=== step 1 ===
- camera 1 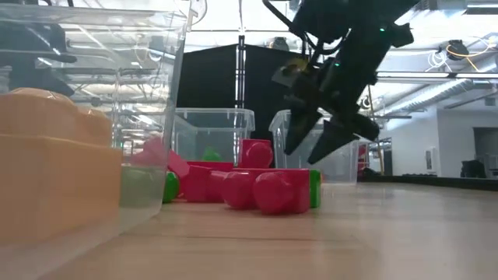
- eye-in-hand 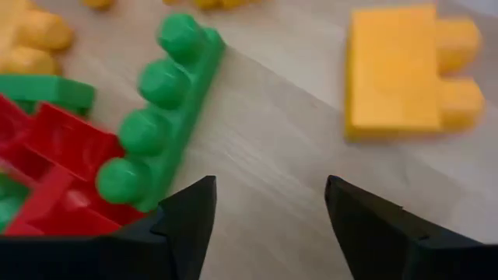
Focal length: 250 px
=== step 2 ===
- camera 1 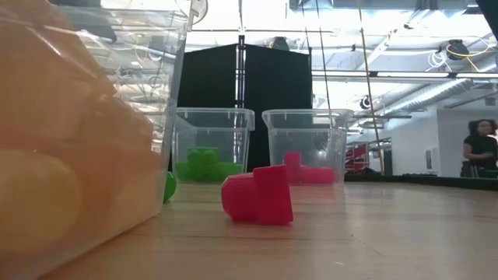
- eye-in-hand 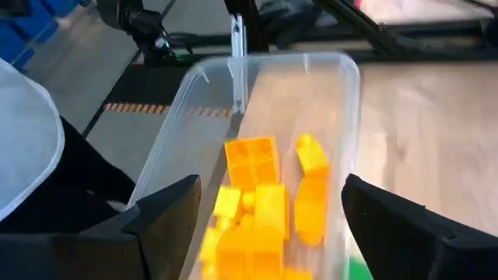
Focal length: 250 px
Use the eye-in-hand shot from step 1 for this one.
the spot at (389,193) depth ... 14 cm
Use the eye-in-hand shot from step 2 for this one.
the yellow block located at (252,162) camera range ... 33 cm
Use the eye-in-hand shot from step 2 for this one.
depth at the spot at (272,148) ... 33 cm
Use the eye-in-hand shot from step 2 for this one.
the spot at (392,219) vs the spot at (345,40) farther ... The spot at (345,40)
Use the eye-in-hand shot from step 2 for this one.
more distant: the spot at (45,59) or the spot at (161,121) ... The spot at (45,59)
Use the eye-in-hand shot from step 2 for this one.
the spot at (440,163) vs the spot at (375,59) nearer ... The spot at (440,163)
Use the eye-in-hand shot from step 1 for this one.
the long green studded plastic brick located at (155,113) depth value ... 16 cm
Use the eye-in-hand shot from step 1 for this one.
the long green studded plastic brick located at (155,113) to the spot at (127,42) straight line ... 10 cm
